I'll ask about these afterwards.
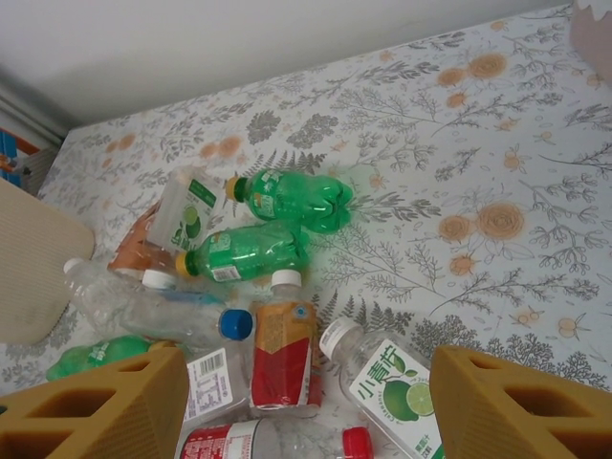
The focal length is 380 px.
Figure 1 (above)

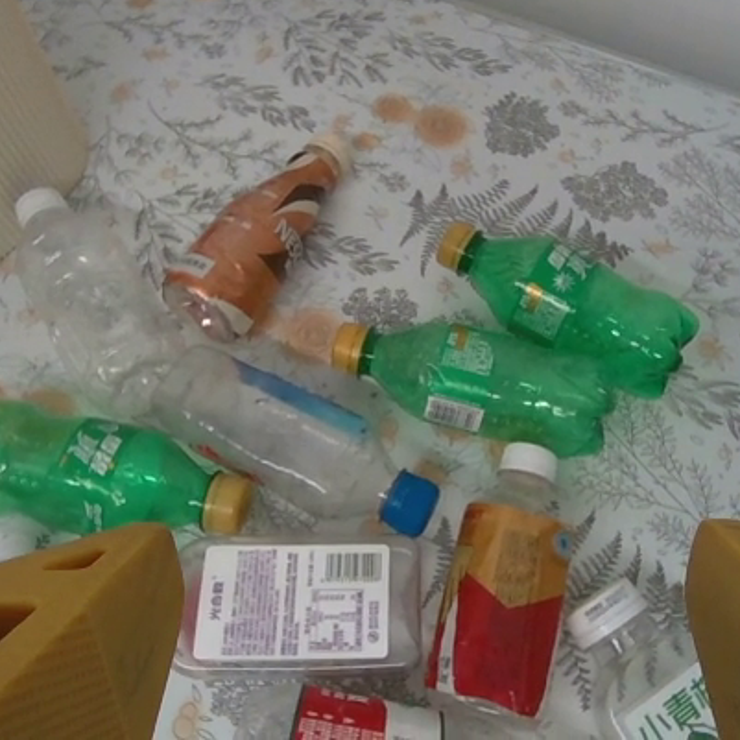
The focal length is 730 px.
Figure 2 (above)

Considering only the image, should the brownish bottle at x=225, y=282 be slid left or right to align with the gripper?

Right

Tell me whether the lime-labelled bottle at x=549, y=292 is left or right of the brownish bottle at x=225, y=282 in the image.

Right

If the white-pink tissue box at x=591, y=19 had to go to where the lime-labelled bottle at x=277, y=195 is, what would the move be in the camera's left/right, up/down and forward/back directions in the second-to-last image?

29.6 centimeters to the left, then 15.9 centimeters down, then 5.6 centimeters forward

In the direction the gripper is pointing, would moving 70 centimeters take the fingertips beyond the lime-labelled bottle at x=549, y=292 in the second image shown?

Yes

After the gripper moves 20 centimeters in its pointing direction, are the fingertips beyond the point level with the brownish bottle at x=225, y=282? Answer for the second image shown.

No

